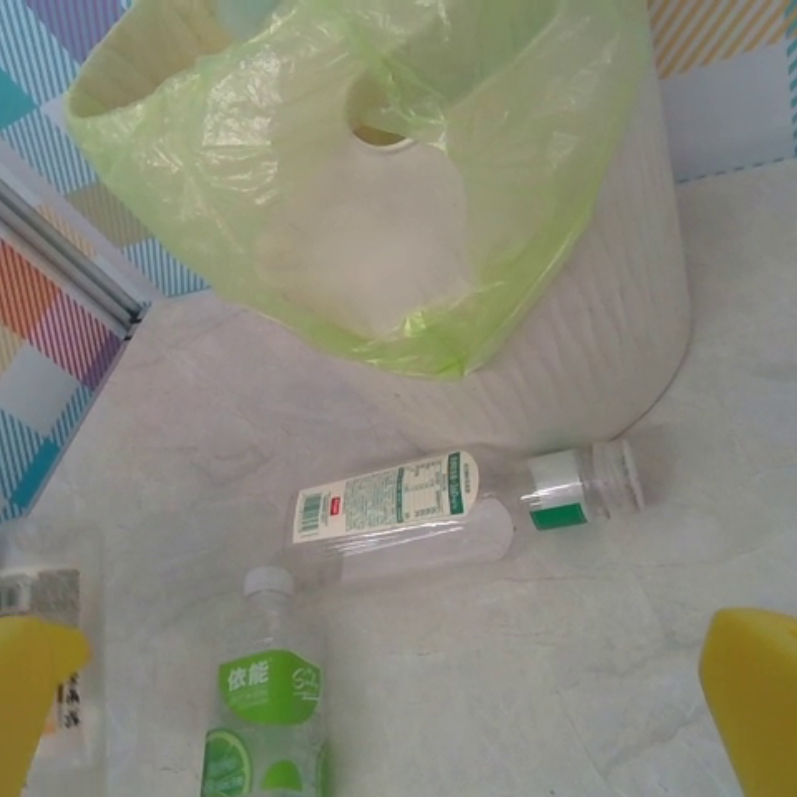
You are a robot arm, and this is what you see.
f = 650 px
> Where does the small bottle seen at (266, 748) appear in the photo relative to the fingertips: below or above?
below
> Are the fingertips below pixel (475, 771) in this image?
no
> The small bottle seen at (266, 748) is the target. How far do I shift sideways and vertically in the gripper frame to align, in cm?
left: 5.3, down: 23.7
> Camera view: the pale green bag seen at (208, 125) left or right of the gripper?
left
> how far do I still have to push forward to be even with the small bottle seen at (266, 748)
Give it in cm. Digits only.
15.4
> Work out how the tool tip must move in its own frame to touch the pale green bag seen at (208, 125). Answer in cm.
left: 5.3, up: 6.0, forward: 16.1
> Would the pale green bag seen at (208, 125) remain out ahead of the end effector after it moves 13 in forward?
no
